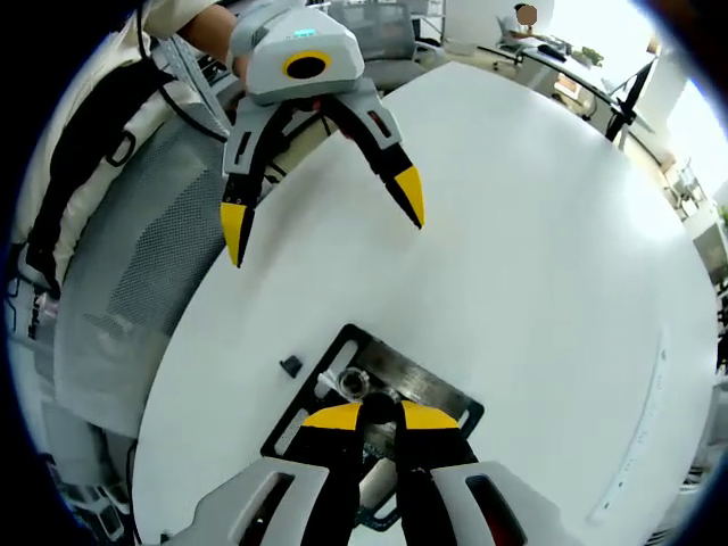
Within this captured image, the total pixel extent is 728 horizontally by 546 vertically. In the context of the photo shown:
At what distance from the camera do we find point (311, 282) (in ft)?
0.72

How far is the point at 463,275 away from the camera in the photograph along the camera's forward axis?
20.9 centimetres

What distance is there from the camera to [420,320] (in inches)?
7.88

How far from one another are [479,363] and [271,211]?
0.27 meters

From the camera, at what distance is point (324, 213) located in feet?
0.79

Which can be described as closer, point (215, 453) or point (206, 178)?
point (215, 453)

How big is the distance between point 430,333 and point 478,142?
0.26 m

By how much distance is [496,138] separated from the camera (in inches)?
10.53

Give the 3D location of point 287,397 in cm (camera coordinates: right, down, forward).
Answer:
(-7.6, 9.6, 18.8)

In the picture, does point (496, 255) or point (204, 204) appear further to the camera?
point (204, 204)

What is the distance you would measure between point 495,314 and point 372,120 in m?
0.19

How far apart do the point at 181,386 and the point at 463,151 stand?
446mm

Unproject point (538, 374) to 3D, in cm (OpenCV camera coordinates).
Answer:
(15.1, 7.9, 17.5)

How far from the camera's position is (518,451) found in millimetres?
154

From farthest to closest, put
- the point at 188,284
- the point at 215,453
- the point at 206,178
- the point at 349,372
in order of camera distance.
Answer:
the point at 188,284 > the point at 206,178 > the point at 215,453 > the point at 349,372

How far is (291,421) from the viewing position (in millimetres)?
177

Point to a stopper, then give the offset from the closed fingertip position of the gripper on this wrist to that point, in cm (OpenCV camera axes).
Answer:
[375,405], offset (-0.3, 0.2, -0.5)

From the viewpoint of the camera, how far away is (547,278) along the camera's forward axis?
20.1 cm
